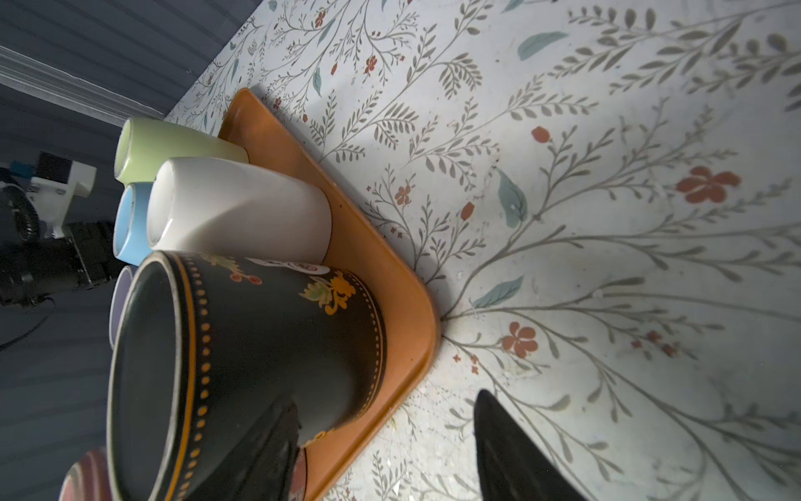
Sideways bump of the blue mug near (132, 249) with the gripper: leading edge is right or left, camera view? Answer: left
Seen through the front of a slide of this image, which side holds the blue mug, left or right? Answer: left
